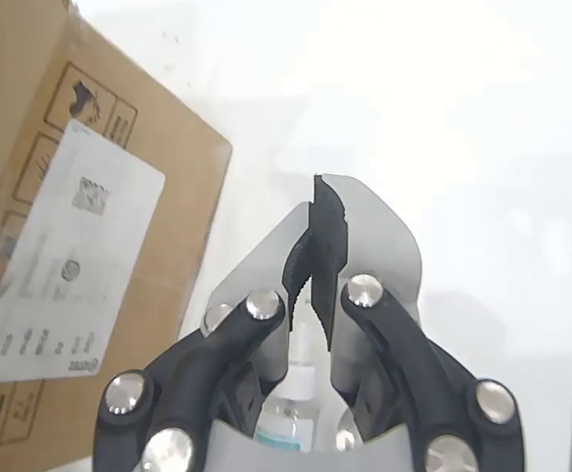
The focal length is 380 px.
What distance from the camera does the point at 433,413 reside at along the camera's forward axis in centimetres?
6.4

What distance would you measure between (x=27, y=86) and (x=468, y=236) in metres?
0.245

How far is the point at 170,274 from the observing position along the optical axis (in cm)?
27.5

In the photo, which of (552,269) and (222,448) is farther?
(552,269)

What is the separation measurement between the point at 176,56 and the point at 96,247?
24.1cm

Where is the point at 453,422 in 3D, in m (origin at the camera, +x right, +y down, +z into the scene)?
(0.028, 0.032, 0.063)

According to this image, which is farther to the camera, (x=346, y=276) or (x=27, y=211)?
(x=27, y=211)

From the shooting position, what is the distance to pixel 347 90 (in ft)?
0.935

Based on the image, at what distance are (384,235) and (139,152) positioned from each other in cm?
17.4

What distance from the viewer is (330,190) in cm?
11.3

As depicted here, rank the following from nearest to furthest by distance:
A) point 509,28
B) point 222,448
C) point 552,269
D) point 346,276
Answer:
point 222,448
point 346,276
point 552,269
point 509,28

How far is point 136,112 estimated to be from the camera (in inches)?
8.51

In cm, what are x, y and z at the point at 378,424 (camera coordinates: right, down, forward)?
(2.0, 4.1, 8.3)

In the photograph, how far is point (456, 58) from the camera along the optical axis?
0.255 metres

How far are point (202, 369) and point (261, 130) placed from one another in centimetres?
26.0

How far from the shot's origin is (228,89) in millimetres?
332

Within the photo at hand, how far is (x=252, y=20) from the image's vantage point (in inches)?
13.31

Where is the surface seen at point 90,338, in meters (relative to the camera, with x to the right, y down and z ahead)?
(-0.111, 0.057, 0.223)

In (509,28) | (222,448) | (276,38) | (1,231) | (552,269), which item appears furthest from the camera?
(276,38)

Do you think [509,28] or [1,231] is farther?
[509,28]

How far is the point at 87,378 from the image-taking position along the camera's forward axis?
0.743ft

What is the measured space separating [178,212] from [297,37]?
185mm

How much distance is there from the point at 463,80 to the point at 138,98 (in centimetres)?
21.8
